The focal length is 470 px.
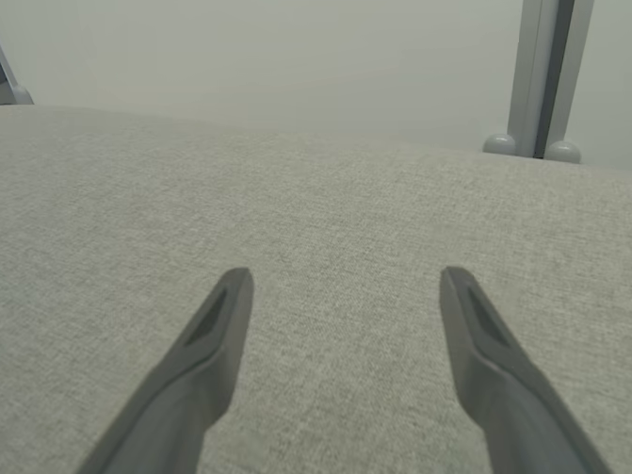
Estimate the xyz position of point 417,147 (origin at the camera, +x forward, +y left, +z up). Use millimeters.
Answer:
(284, -63, 55)

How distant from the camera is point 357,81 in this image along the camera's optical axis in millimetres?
605

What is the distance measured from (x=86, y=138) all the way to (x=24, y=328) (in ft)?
0.676

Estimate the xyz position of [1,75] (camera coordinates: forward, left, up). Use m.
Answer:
(1.879, 1.242, 0.637)

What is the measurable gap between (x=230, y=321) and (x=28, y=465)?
79mm

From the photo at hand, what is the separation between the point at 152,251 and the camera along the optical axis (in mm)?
195

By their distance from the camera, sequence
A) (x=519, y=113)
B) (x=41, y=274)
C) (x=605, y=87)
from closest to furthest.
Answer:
(x=41, y=274) < (x=605, y=87) < (x=519, y=113)

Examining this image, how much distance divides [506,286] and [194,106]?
70.4 centimetres

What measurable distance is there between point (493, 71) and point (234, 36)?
1.166ft

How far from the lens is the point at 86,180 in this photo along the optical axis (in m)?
0.265

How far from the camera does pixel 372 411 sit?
0.396 feet

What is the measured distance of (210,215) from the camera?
21.6cm

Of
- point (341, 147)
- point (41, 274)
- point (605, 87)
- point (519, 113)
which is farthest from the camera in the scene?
point (519, 113)

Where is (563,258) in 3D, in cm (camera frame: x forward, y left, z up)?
(16.7, -9.1, -0.8)

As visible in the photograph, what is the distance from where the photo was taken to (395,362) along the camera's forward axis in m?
0.133

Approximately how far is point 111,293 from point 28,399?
0.151 feet

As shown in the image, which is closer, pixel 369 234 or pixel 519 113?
pixel 369 234

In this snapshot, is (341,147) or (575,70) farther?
(575,70)

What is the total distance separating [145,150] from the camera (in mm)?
301

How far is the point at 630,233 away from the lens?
0.585ft

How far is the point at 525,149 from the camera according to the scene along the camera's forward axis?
0.552 metres

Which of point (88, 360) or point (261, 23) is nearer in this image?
point (88, 360)

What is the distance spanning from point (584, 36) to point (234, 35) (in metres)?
0.440
